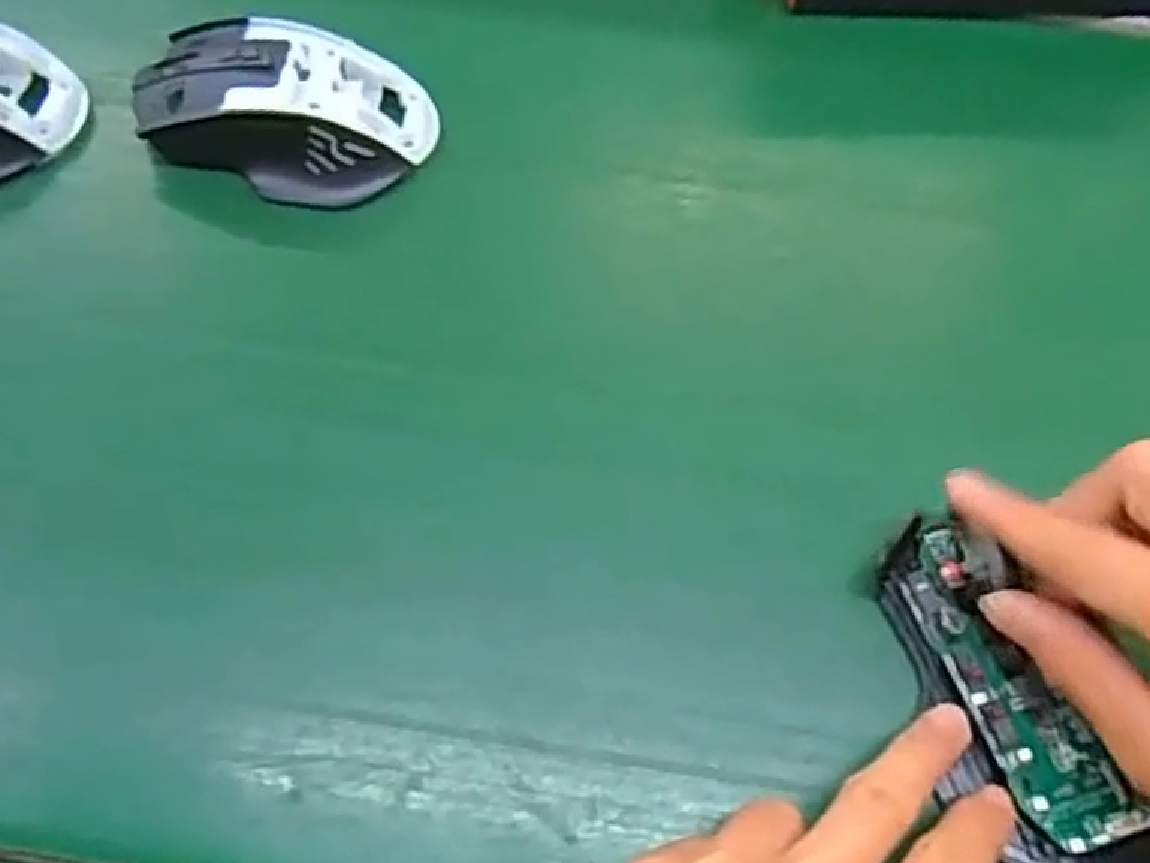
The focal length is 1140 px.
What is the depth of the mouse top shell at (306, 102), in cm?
44.5
